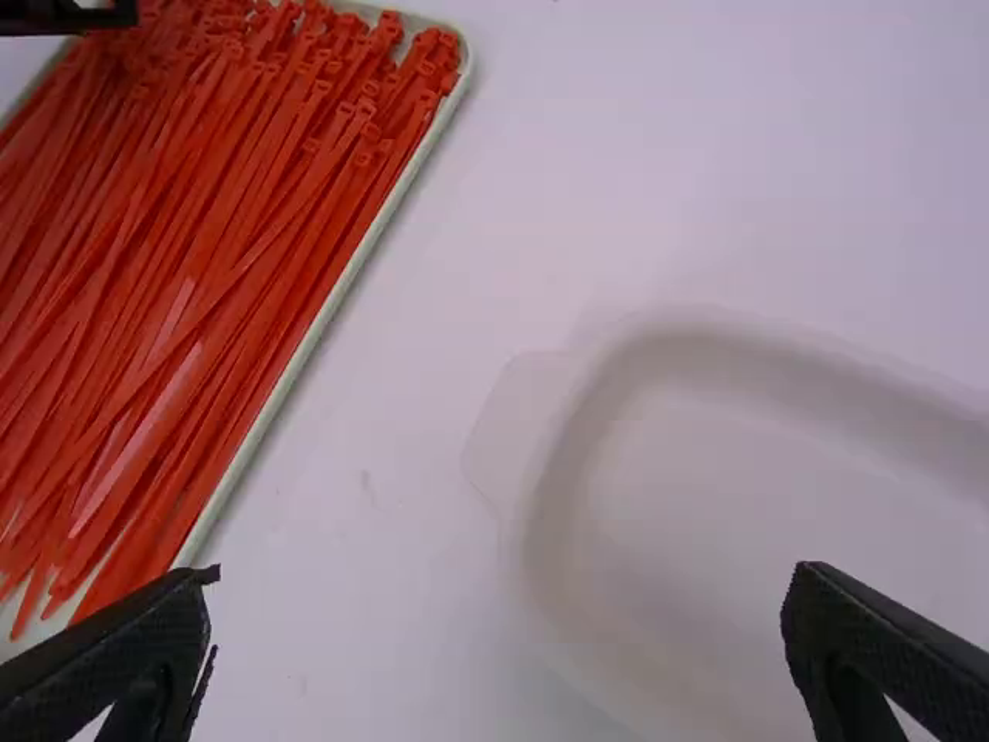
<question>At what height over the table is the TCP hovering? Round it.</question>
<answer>Approx. 15 cm.</answer>
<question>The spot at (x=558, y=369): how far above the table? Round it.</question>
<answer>Approx. 4 cm.</answer>
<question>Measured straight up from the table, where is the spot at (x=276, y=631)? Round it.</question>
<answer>Approx. 0 cm.</answer>
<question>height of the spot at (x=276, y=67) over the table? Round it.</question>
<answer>Approx. 2 cm.</answer>
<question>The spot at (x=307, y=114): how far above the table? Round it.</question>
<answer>Approx. 2 cm.</answer>
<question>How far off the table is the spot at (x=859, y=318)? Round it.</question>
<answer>Approx. 0 cm.</answer>
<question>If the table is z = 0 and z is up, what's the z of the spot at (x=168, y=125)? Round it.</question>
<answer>Approx. 2 cm.</answer>
